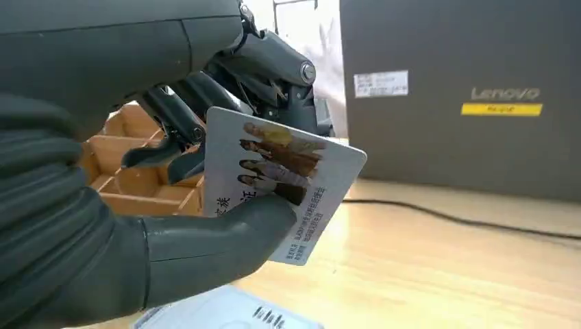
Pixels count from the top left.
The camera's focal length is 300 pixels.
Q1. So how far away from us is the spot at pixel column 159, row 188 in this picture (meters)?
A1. approximately 0.334 meters

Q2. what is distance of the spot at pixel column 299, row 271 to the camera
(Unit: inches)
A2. approximately 10.7 inches

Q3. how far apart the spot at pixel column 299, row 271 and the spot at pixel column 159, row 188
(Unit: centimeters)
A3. approximately 18.5 centimeters

